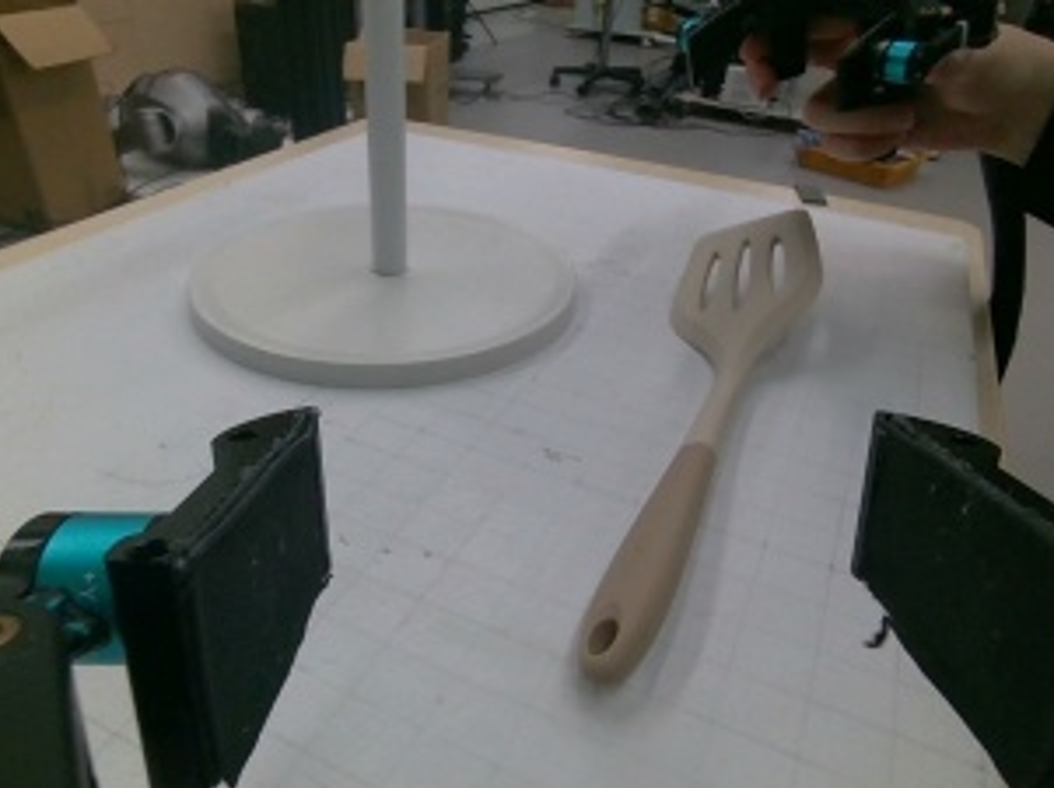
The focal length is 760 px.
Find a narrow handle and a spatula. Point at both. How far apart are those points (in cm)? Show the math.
Narrow handle: at (628, 604), depth ≈ 22.4 cm
Spatula: at (751, 274), depth ≈ 39.8 cm
Difference in the image plane ≈ 15.8 cm
Depth difference = 39.8 - 22.4 = 17.4 cm
Straight-line distance = sqrt(difference in the image plane^2 + depth difference^2) = sqrt(15.8^2 + 17.4^2) = 23.5 cm
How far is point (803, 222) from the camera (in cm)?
39.2
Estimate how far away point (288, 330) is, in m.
0.36
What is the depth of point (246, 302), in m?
0.38
